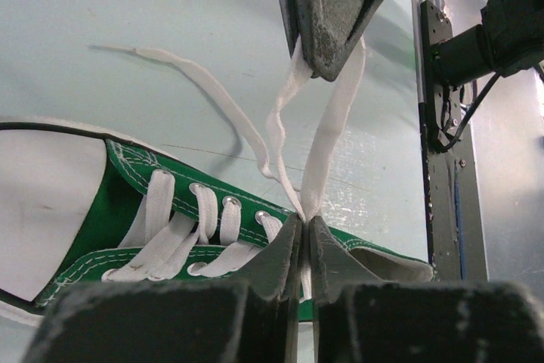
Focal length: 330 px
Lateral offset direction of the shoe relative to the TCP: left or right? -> left
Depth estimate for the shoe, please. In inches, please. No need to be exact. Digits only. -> 5
